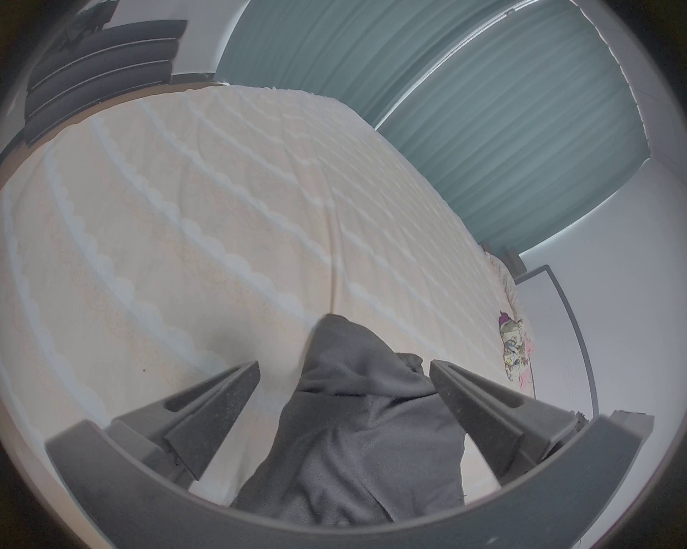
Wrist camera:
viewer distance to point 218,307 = 12.3 cm
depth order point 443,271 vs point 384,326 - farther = point 443,271
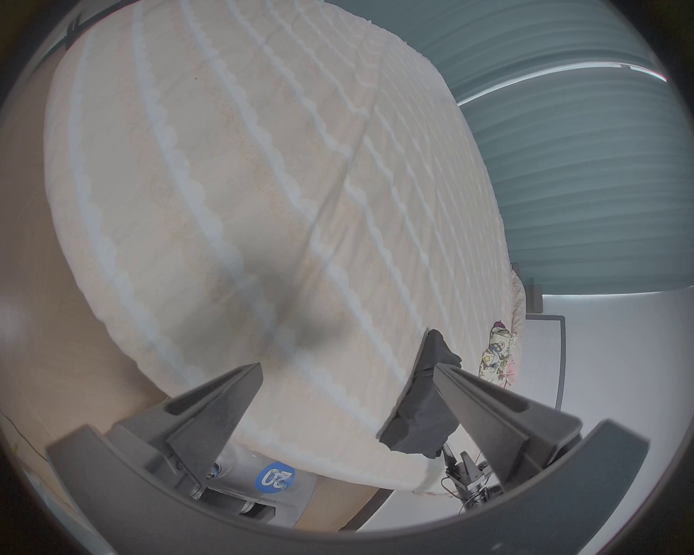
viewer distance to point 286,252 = 15.0 cm
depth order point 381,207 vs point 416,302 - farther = point 416,302
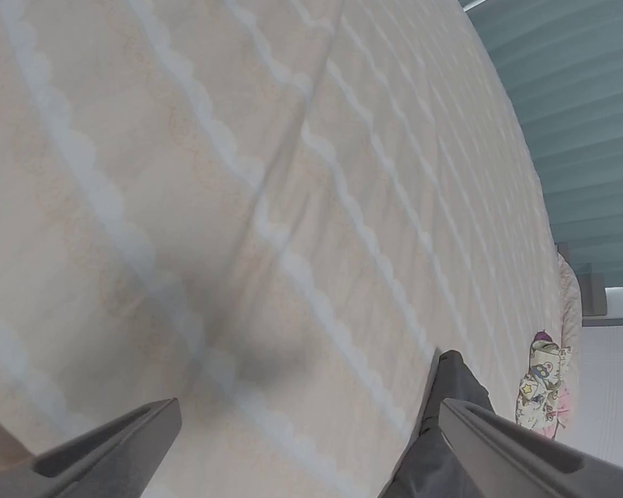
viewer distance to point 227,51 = 17.1 cm
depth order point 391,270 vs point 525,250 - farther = point 525,250
